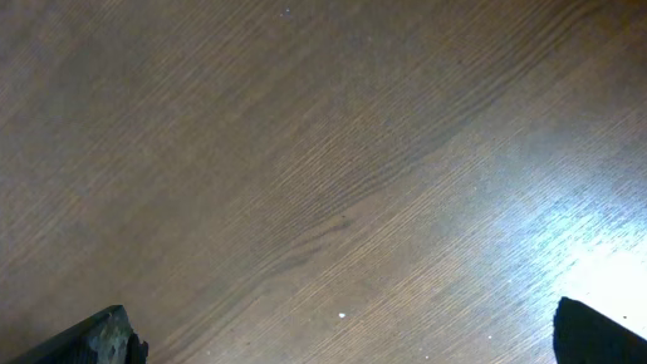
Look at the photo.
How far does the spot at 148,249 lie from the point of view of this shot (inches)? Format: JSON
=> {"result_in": 14.6}
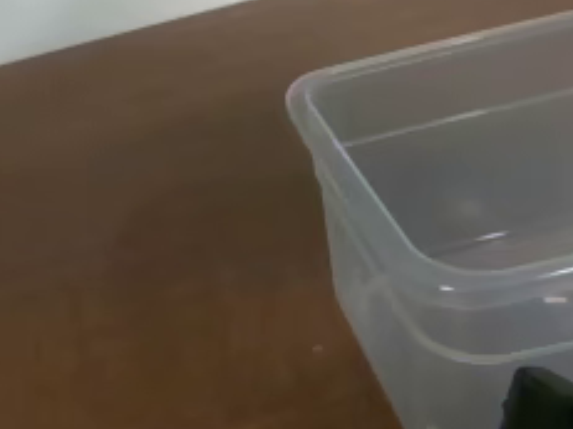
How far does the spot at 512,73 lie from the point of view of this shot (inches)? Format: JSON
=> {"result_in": 13.5}
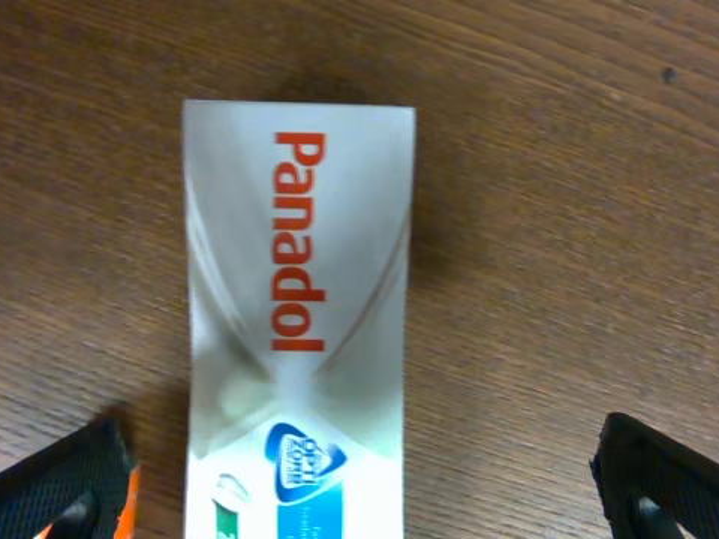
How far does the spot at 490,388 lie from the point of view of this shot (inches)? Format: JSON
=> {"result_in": 5.4}
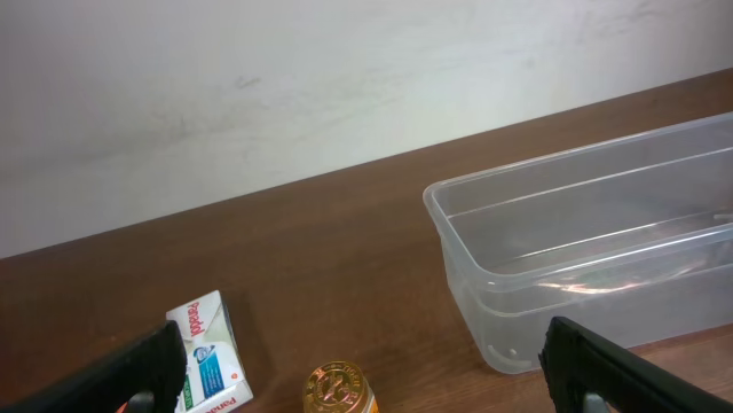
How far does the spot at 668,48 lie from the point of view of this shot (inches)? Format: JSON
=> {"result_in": 25.3}
